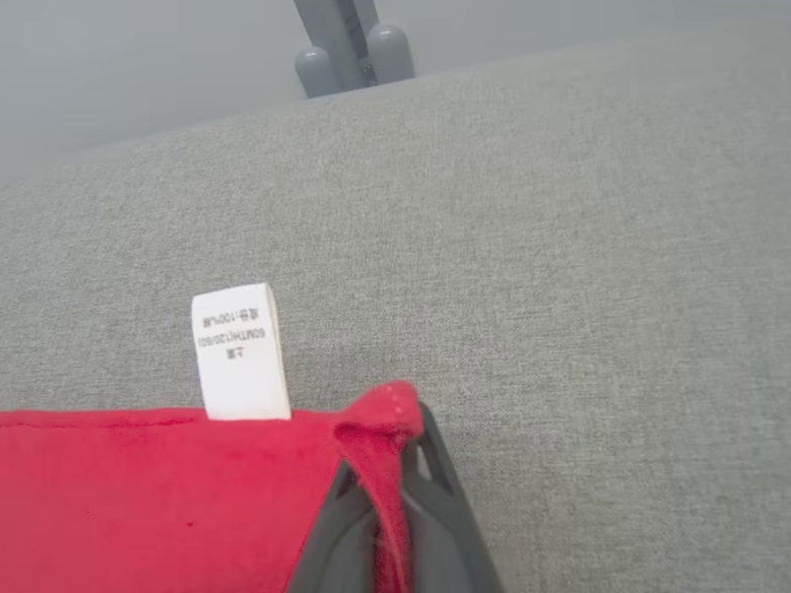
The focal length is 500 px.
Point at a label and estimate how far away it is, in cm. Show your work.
Location: (242, 351)
Opposite edges: (229, 288), (248, 418)
Size in the image = √((248 - 229)² + (418 - 288)²) = 131 px
Real size ≈ 3.2 cm
Depth = focal length × real size / size in the image = 500 × 3.2 / 131 = 12.2 cm
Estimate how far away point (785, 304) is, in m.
0.147
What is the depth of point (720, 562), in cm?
12.3
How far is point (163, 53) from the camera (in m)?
0.501
